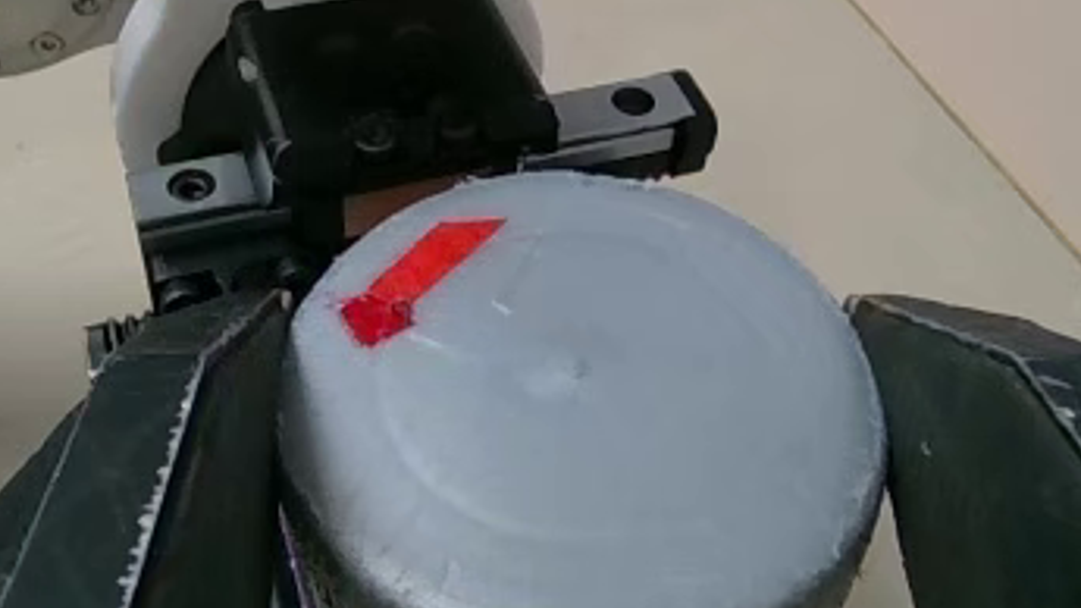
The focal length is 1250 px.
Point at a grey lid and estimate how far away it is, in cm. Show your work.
Location: (587, 499)
Endpoints: (283, 449), (882, 449)
Span in the image = 882 − 283 = 599 px
True span ≈ 4.4 cm
Distance from the camera = focal length × true span ÷ span in the image = 1250 × 4.4 ÷ 599 = 9.2 cm
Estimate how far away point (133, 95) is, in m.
0.180
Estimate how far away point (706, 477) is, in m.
0.088
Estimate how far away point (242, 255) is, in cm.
15.0
